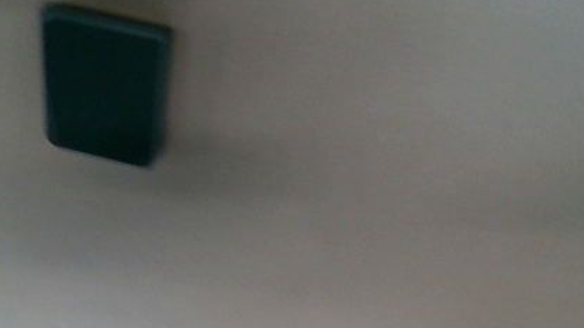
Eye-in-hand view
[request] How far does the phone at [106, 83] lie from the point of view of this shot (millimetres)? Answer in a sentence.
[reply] The estimated depth of the phone at [106, 83] from the camera is 300 mm.
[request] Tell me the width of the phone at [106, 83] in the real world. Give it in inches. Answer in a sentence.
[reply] For the phone at [106, 83], the width is 2.8 in.
